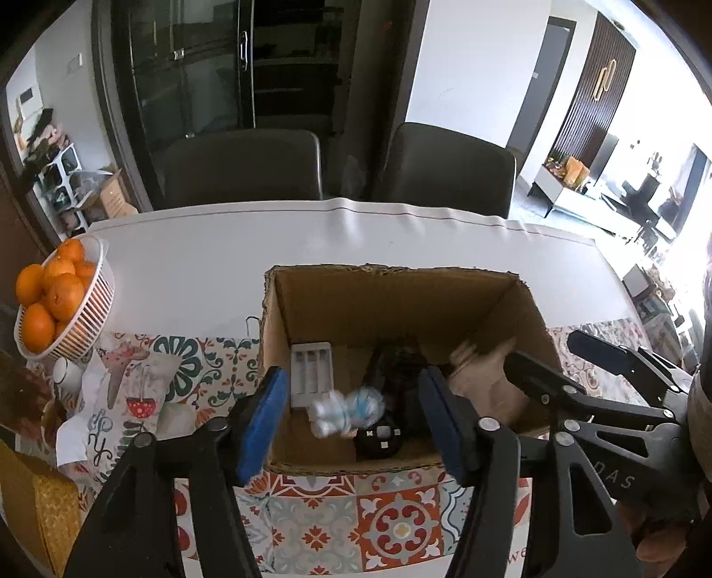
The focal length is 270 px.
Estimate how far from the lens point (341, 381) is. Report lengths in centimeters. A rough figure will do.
30 cm

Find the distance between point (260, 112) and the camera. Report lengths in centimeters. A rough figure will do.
132 cm

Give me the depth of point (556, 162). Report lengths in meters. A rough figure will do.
1.79 m

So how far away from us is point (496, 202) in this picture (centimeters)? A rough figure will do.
67 cm

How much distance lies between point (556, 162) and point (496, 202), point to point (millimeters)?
2135 mm

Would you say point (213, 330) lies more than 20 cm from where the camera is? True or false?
true

